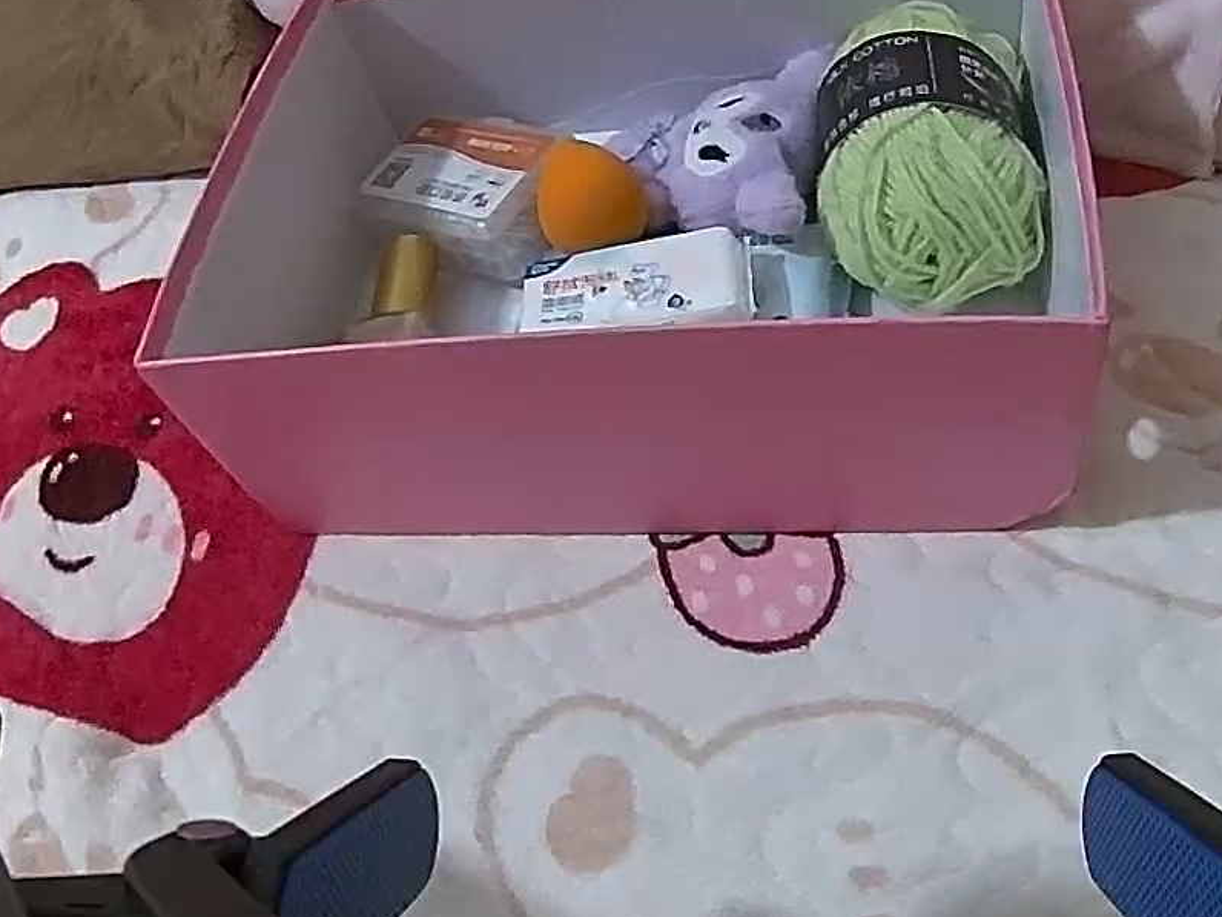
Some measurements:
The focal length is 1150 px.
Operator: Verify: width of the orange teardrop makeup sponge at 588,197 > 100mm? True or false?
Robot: false
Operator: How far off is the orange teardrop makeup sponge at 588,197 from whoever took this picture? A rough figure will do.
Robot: roughly 40cm
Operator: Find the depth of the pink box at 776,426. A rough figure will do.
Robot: roughly 32cm
